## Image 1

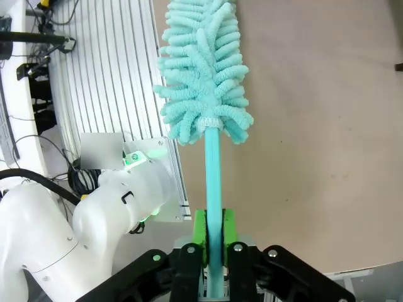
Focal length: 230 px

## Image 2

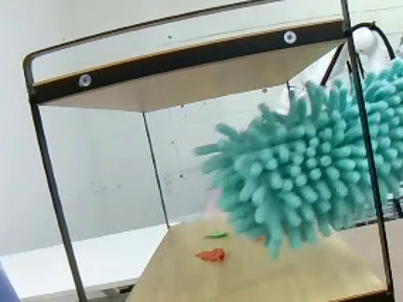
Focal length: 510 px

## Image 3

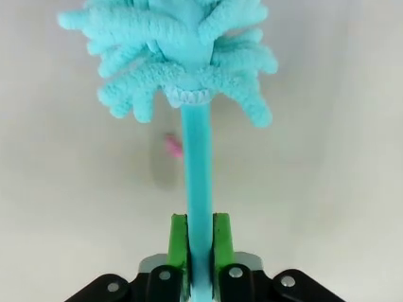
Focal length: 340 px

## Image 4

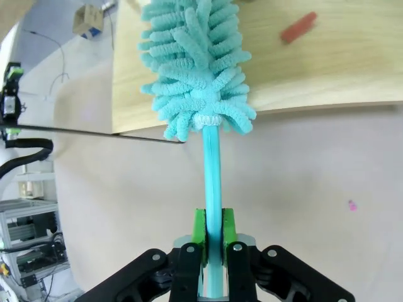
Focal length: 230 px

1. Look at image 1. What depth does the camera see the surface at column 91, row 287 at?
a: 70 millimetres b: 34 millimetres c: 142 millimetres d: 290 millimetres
d
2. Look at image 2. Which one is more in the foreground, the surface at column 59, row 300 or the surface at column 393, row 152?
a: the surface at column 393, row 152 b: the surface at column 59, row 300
a
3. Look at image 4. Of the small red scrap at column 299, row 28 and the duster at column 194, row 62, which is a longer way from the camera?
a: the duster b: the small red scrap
b
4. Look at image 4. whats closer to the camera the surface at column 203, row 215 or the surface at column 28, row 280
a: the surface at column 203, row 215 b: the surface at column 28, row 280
a
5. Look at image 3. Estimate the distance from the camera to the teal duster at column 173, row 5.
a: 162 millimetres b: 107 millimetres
b
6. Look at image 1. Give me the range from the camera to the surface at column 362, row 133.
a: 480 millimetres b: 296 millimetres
b
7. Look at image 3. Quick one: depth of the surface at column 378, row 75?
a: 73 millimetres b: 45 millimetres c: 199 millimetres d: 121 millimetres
c
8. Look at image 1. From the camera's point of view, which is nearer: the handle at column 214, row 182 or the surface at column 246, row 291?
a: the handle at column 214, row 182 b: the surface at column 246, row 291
b
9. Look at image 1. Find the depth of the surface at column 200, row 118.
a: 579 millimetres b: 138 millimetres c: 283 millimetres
b
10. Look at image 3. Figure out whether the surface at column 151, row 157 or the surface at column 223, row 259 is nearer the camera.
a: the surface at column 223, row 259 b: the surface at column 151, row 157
a
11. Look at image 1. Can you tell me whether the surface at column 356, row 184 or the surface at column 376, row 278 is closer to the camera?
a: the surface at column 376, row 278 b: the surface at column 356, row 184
b
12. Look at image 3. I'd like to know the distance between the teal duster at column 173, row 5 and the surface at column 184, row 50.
16 millimetres
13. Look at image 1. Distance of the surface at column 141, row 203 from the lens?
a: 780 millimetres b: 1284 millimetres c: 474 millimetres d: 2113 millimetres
c
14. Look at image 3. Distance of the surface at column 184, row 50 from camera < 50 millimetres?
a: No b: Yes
a
